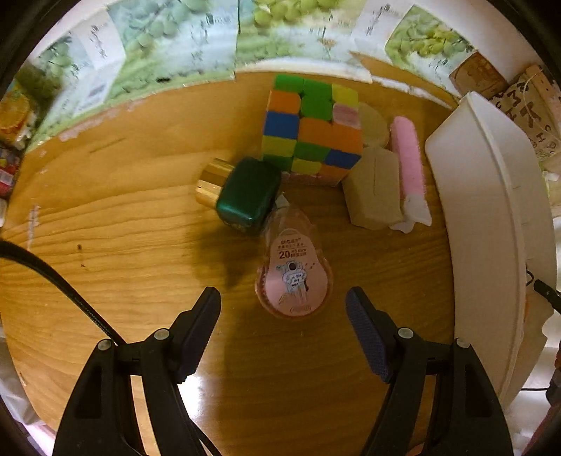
Input: Give an estimate of the distance between the pink tube located at column 409, row 158 and the dark green bottle located at column 247, row 196. Give it in m. Just the number.
Output: 0.13
Input: Tell me how far into the scene the round beige lid located at column 373, row 125 sits, measured from the camera. Give it in m. Just the number.
Output: 0.15
Input: I wonder if the colour cube located at column 312, row 130 is further away from the camera than the pink tube located at column 409, row 158. Return a boolean.
Output: False
Input: The pink tape dispenser located at column 293, row 281 is how far from the camera (m)? Just the number.
Output: 0.13
Input: Could you estimate how far the beige box located at column 375, row 186 is from the camera (m)? Just the number.
Output: 0.14
Input: Under 0.05 metres from the camera, the dark green bottle located at column 247, row 196? Return a boolean.
Output: False
Input: Is the spot at column 196, row 135 more distant from the camera than 0.061 metres? Return a boolean.
Output: True
